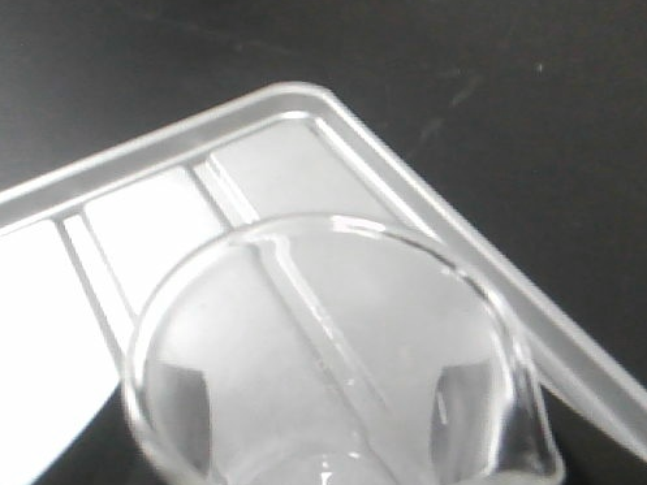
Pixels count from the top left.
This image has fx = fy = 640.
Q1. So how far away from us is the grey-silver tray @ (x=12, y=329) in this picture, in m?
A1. About 0.17 metres.

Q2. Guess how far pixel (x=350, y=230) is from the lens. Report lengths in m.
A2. About 0.12 metres.

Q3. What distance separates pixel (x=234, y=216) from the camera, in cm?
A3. About 19 centimetres.

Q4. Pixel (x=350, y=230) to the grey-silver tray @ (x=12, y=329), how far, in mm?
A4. About 104 millimetres.

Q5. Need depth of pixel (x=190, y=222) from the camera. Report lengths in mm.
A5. About 192 millimetres.

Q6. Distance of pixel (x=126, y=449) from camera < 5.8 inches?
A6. Yes.

